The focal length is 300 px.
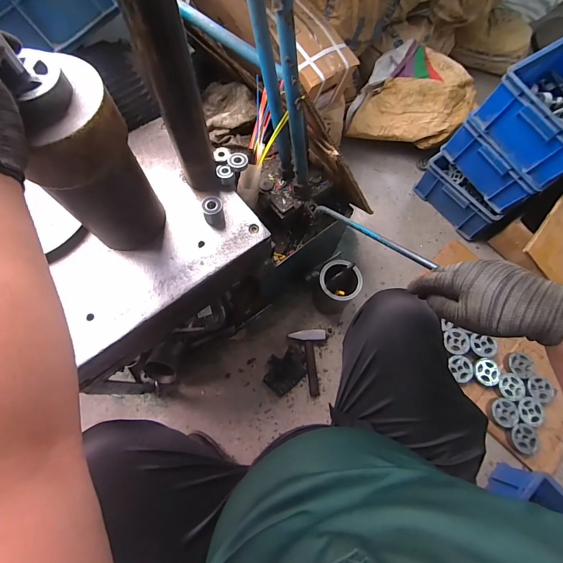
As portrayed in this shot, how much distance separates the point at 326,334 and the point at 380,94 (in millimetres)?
966

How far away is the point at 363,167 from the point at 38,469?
131.4cm

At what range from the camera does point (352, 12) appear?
3.246 feet

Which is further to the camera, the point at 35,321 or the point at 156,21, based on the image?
the point at 156,21

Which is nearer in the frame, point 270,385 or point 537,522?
point 537,522

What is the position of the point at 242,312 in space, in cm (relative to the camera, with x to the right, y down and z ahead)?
(-11.8, 9.5, 92.6)

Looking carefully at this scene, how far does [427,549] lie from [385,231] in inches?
40.94

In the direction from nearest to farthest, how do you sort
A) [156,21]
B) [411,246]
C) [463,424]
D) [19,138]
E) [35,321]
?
[35,321] → [19,138] → [156,21] → [463,424] → [411,246]

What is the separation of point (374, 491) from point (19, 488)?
30.8 centimetres

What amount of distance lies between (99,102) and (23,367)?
30.3cm

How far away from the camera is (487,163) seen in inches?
36.19

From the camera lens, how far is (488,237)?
1090 mm

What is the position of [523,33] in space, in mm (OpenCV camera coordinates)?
(1033, -1057, 1296)

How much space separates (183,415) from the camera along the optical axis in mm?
878

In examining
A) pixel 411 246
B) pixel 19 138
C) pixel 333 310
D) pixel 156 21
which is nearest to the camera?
pixel 19 138

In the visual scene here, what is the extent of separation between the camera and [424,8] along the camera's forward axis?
1.15m

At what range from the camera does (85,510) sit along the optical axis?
0.22 m

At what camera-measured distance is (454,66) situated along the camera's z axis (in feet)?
3.69

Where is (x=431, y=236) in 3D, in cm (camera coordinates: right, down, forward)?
(55.7, -16.5, 112.8)

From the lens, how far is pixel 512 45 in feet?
4.24

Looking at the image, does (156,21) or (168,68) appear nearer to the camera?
(156,21)

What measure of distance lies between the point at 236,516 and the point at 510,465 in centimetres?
91.9

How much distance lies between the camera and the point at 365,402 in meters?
0.52
